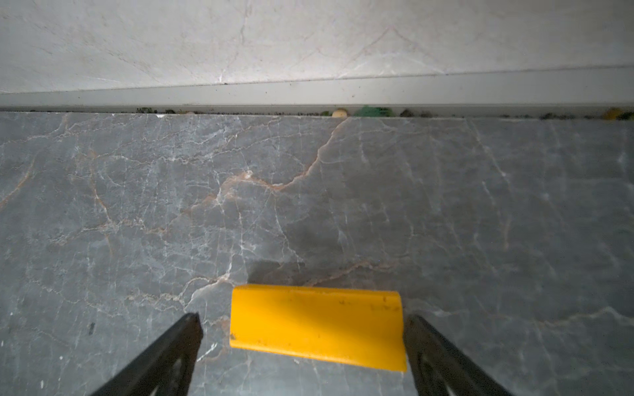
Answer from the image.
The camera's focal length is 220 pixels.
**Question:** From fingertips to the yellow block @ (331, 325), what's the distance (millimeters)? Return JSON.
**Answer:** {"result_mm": 18}

